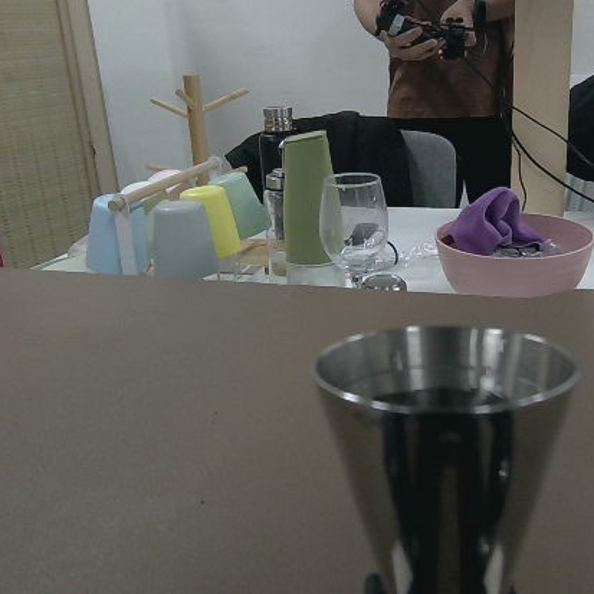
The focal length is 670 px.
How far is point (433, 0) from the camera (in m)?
1.561
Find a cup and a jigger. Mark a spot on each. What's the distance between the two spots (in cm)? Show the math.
Cup: pixel (183, 242), depth ~ 76.0 cm
Jigger: pixel (445, 414), depth ~ 16.9 cm
Offset in the image plane ~ 25.5 cm
Depth offset = 76.0 - 16.9 = 59.1 cm
Straight-line distance = sqrt(offset in the image plane**2 + depth offset**2) = sqrt(25.5**2 + 59.1**2) = 64.4 cm
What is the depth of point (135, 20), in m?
2.620
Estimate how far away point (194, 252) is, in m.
0.769
